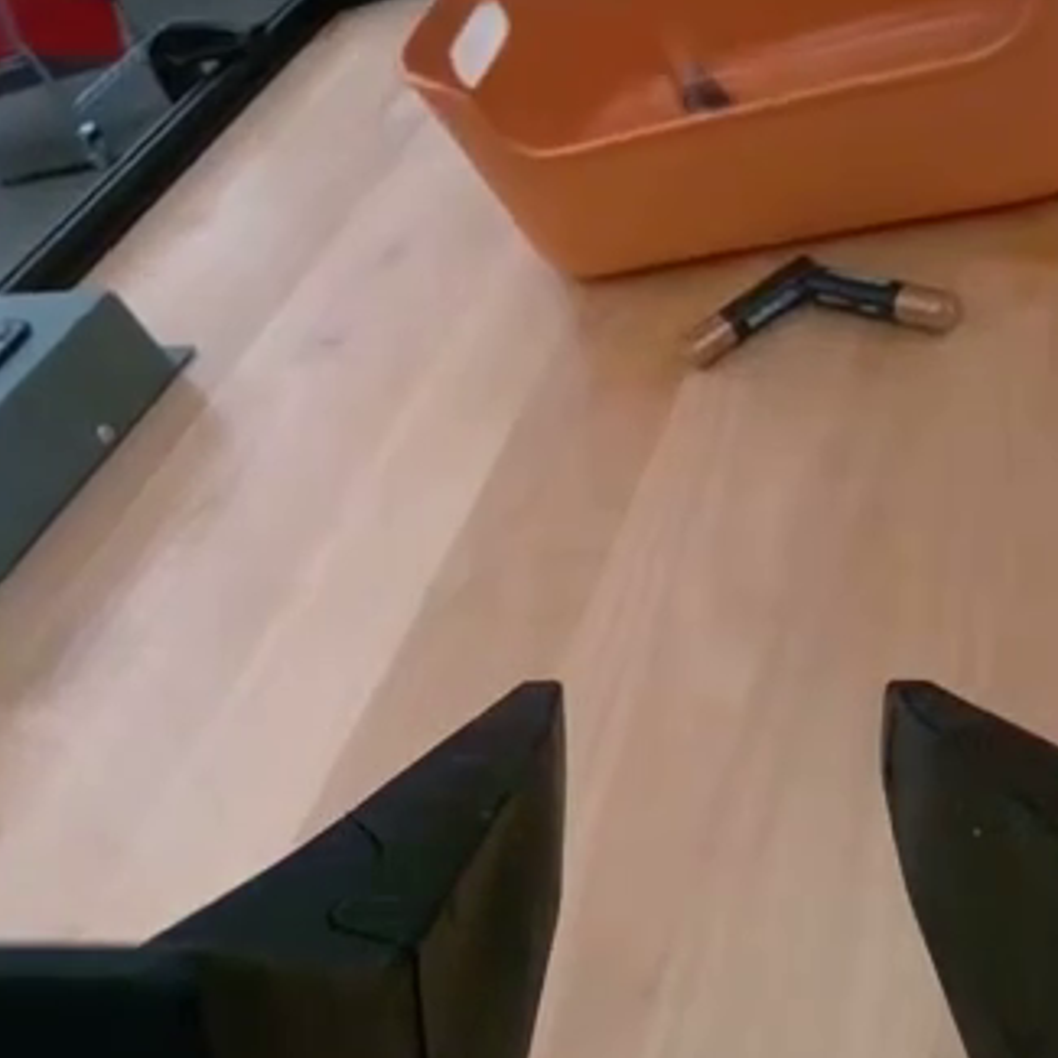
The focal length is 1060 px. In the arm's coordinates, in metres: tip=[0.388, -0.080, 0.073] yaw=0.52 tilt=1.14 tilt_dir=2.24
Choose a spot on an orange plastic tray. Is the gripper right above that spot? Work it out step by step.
Orange plastic tray: pixel (828, 122)
Spot straight below the gripper: (870, 1019)
Gap right in the image: about 0.027 m, after correcting for the viewing angle (in raw pixels, the point is left of the landing spot)
Gap up in the image: about 0.199 m
Image right, in the arm's axes = (cos(yaw), sin(yaw)) = (cos(0.52), sin(0.52)) = (0.868, 0.497)
Image up, in the arm's axes = (-sin(yaw), cos(yaw)) = (-0.497, 0.868)
Move = gap right * image right + gap up * image up = 0.027 * (0.868, 0.497) + 0.199 * (-0.497, 0.868) = (-0.075, 0.186) m
Target = tip + move = (0.388, -0.080) + (-0.075, 0.186) = (0.313, 0.106) m
Length of the move = sqrt((-0.075)^2 + 0.186^2) = 0.201 m
Lined up (within 0.02 m)? 0.201 >= 0.02, so no
